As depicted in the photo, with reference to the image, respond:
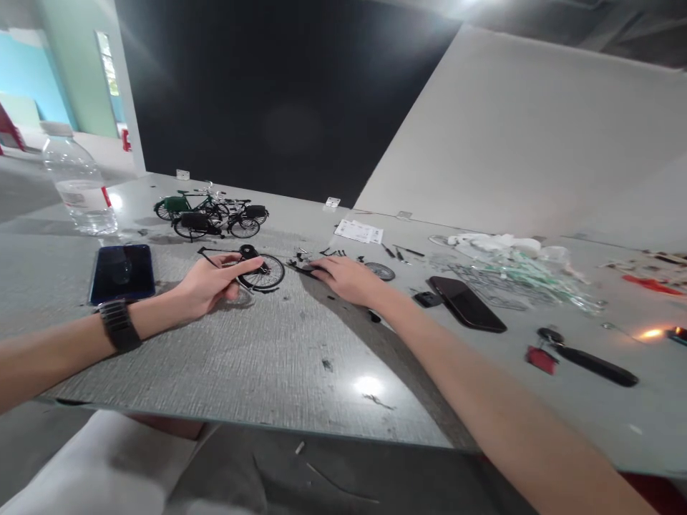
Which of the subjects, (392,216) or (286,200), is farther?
(392,216)

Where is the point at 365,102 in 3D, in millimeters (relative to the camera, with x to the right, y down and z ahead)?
(57, -578, 660)

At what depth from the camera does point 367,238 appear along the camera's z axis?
2.206 feet

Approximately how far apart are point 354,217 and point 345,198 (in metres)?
0.120

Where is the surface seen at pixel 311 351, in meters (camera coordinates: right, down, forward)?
(-0.041, 0.157, 0.283)

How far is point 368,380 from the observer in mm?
286

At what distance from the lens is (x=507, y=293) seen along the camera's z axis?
0.628m

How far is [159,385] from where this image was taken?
6.99 inches

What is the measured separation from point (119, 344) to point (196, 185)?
766mm

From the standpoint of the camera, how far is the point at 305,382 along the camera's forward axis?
0.249 meters

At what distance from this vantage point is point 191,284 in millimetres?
218

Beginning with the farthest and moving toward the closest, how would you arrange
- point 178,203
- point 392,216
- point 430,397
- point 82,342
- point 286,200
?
1. point 392,216
2. point 286,200
3. point 178,203
4. point 430,397
5. point 82,342

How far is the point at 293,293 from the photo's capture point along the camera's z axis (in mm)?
363

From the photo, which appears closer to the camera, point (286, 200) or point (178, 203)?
point (178, 203)

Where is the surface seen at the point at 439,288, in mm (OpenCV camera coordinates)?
(180, 82, 534)

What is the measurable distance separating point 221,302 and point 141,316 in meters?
0.113

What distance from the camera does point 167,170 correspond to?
0.637 m

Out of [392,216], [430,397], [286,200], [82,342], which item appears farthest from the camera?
[392,216]

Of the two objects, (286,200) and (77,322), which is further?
(286,200)

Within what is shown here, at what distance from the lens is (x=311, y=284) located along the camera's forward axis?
0.402 meters

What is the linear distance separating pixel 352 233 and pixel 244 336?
483 mm

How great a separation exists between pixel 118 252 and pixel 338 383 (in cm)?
51.4

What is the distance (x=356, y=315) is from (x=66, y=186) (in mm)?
562
